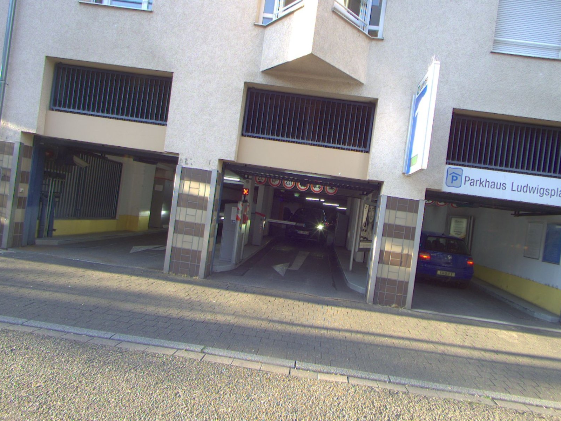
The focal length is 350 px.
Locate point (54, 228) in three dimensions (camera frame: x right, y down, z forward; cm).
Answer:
(-551, 42, 881)

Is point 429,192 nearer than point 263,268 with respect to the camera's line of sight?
Yes

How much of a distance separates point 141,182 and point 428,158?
968 centimetres

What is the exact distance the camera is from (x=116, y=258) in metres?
7.82

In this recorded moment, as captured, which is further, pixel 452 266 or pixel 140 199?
pixel 140 199

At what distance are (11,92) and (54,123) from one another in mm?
948

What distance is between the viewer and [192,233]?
6.79 m

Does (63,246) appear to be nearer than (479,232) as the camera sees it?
Yes

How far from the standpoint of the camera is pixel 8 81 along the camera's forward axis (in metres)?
7.27

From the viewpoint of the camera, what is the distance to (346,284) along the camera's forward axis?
8048 mm

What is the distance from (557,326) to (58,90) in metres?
11.1

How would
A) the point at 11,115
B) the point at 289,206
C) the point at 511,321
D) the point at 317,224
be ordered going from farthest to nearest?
the point at 289,206 → the point at 317,224 → the point at 11,115 → the point at 511,321

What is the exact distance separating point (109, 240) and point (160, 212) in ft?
12.8

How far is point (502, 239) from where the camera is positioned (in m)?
9.69

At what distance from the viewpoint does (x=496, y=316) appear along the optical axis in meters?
6.79

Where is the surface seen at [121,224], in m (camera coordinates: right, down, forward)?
(-5.18, 0.45, 11.62)

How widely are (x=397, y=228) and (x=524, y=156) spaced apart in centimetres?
387

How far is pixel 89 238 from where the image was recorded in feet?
31.0

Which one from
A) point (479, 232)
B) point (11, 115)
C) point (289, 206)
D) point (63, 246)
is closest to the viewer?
point (11, 115)

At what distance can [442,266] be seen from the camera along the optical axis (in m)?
8.80

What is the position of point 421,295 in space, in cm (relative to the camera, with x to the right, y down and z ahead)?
(333, 193, 791)

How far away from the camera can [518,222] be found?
8.99 metres

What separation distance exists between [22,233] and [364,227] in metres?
7.84
